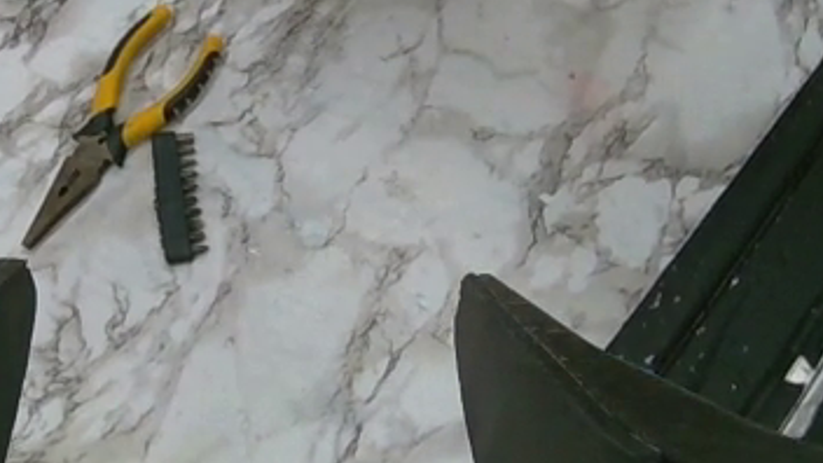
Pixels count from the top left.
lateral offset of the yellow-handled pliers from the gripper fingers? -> 8.8 cm left
